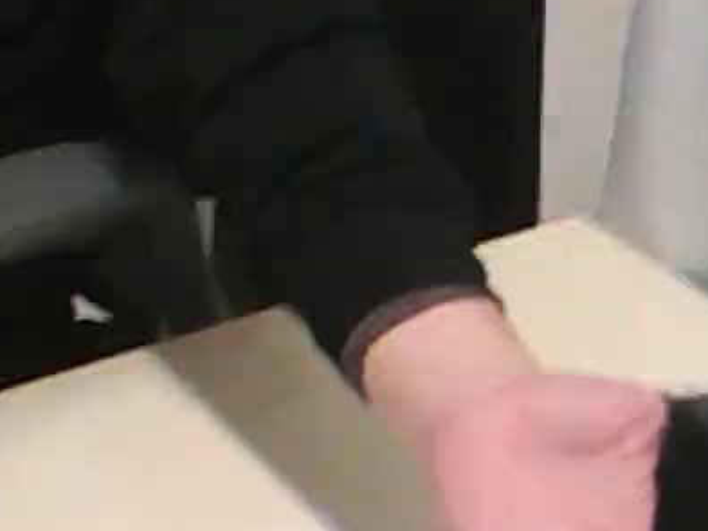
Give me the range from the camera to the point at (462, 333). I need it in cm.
69.7
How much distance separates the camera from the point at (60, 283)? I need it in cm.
94.4
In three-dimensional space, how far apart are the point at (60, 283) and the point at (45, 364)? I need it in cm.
5.3
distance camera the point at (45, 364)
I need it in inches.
37.8
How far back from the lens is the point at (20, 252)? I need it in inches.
31.4
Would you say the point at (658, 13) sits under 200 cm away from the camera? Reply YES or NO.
YES
